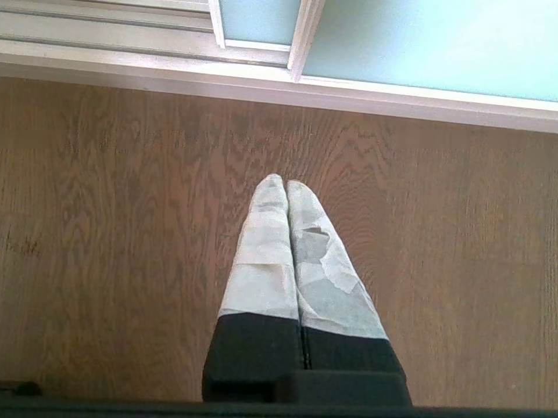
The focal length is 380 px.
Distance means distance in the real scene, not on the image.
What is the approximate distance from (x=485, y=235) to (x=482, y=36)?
1.182 feet

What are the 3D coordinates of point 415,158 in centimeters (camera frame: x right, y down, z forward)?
(23.6, -8.7, 67.0)

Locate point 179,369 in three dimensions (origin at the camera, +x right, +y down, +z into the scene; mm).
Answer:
(-161, 258, 586)

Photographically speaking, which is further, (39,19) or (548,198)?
(548,198)

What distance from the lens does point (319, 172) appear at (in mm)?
645

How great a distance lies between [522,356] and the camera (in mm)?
660

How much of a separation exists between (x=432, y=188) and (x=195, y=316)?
45.8 centimetres

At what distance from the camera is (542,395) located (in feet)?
2.162

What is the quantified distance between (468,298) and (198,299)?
45.5cm

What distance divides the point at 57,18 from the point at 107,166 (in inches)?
8.97

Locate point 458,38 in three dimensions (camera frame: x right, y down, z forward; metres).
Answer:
(0.202, -0.193, 0.438)

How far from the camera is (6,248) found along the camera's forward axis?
565mm

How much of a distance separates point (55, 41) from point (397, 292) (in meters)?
0.669

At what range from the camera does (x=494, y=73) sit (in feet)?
1.688

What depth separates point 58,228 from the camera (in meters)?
0.577

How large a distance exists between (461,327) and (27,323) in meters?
0.713

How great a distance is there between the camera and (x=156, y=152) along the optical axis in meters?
0.604

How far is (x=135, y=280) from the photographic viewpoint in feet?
1.921

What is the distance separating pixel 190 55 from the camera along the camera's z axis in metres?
0.553
